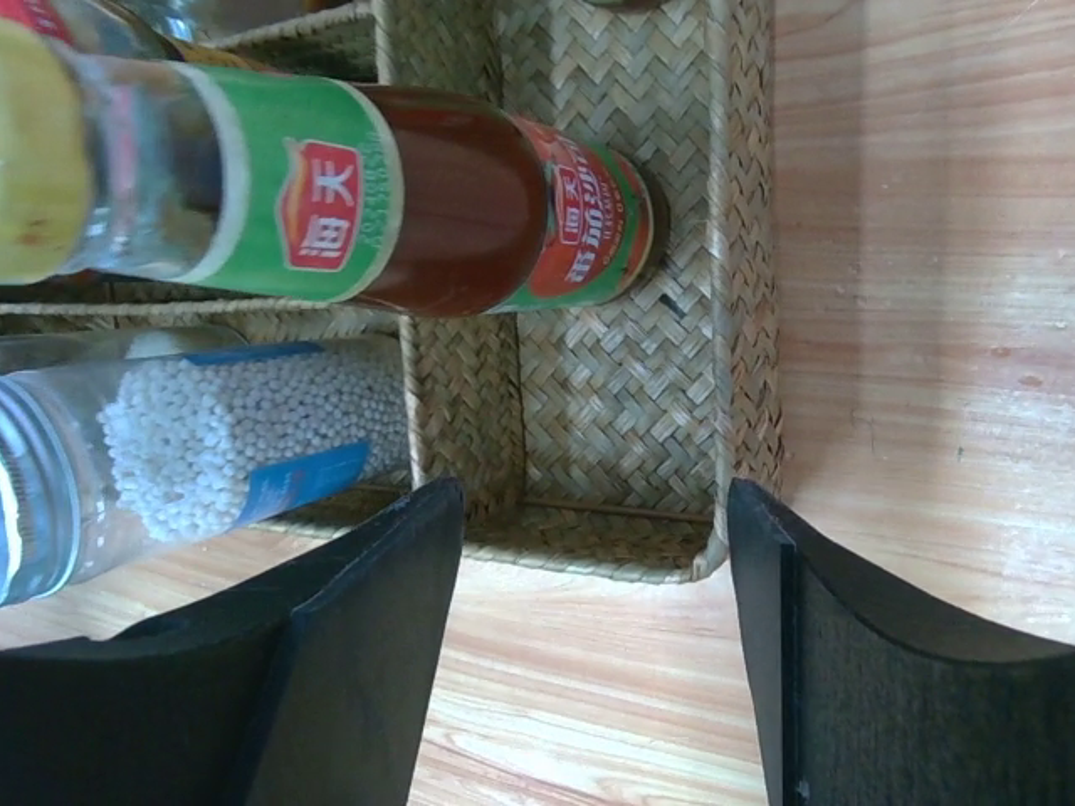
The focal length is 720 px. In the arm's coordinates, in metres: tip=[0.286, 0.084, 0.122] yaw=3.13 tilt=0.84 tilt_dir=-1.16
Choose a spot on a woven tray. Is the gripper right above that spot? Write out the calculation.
Woven tray: pixel (595, 412)
Spot straight below the gripper: (737, 422)
Offset right in the picture: about -0.053 m
Offset up in the picture: about 0.000 m
Picture right, in the arm's axes = (cos(yaw), sin(yaw)) = (cos(3.13), sin(3.13)) = (-1.000, 0.012)
Picture up, in the arm's axes = (-sin(yaw), cos(yaw)) = (-0.012, -1.000)
Move = offset right * picture right + offset up * picture up = -0.053 * (-1.000, 0.012) + 0.000 * (-0.012, -1.000) = (0.053, -0.001) m
Goal = tip + move = (0.286, 0.084) + (0.053, -0.001) = (0.339, 0.083) m
Length of the move = sqrt(0.053^2 + (-0.001)^2) = 0.053 m
Lined up (within 0.02 m)? 0.053 >= 0.02, so no
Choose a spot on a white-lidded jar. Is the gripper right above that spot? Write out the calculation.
White-lidded jar: pixel (96, 462)
Spot straight below the gripper: (737, 422)
Offset right in the picture: about -0.127 m
Offset up in the picture: about 0.001 m
Picture right, in the arm's axes = (cos(yaw), sin(yaw)) = (cos(3.13), sin(3.13)) = (-1.000, 0.012)
Picture up, in the arm's axes = (-sin(yaw), cos(yaw)) = (-0.012, -1.000)
Move = offset right * picture right + offset up * picture up = -0.127 * (-1.000, 0.012) + 0.001 * (-0.012, -1.000) = (0.127, -0.003) m
Goal = tip + move = (0.286, 0.084) + (0.127, -0.003) = (0.413, 0.081) m
Length of the move = sqrt(0.127^2 + (-0.003)^2) = 0.127 m
Lined up (within 0.02 m)? 0.127 >= 0.02, so no
